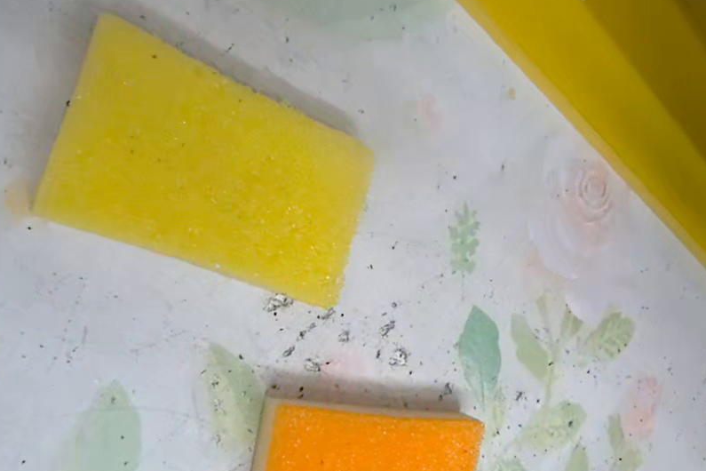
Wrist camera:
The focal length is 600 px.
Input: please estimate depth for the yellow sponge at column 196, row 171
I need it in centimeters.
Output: around 22.1 cm
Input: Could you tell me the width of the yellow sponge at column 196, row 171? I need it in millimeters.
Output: around 65 mm
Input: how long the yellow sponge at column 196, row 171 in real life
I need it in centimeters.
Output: around 11.3 cm
